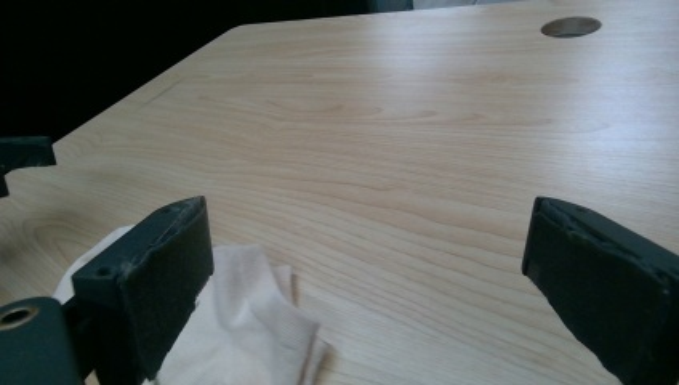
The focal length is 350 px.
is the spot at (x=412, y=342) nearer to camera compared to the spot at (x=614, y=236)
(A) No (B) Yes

(A) No

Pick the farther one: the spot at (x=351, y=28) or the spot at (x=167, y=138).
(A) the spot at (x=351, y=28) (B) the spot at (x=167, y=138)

(A) the spot at (x=351, y=28)

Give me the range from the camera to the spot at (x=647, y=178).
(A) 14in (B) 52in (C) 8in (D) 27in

(C) 8in

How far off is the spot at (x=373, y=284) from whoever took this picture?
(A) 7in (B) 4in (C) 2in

(A) 7in

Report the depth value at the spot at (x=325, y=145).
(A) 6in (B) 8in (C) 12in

(C) 12in

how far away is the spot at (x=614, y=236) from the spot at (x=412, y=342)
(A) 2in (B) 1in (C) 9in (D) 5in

(D) 5in

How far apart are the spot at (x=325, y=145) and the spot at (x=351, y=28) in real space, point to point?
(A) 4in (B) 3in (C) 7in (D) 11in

(D) 11in

